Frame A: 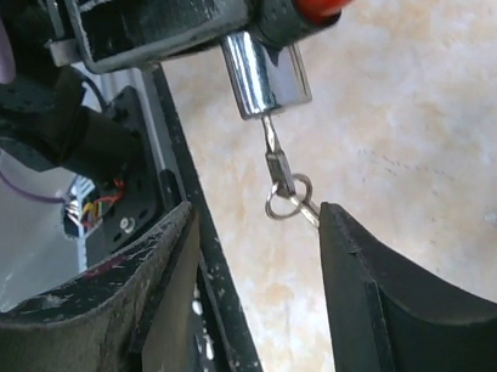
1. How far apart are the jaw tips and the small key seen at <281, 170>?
0.015 m
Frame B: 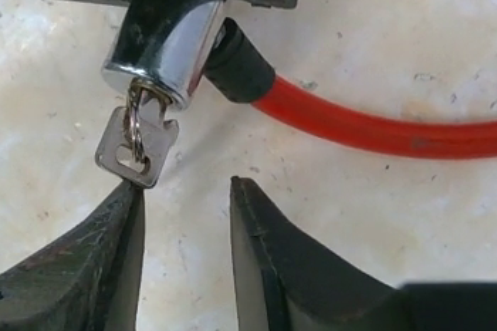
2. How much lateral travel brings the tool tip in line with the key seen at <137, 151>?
left: 0.012 m
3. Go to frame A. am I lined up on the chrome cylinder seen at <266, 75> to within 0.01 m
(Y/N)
N
